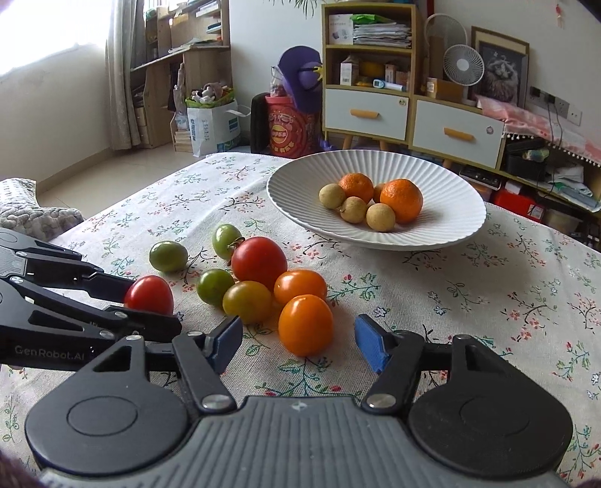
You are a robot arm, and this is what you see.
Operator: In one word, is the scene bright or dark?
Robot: Bright
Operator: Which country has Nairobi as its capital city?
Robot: Nairobi is the capital of Kenya.
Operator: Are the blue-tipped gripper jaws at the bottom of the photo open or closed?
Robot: Open
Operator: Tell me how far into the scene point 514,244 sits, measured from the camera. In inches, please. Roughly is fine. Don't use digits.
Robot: nine inches
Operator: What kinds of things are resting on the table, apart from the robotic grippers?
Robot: Tomatoes, other small round produce, and a white plate
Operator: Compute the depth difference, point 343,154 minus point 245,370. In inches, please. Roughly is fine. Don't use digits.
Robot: seven inches
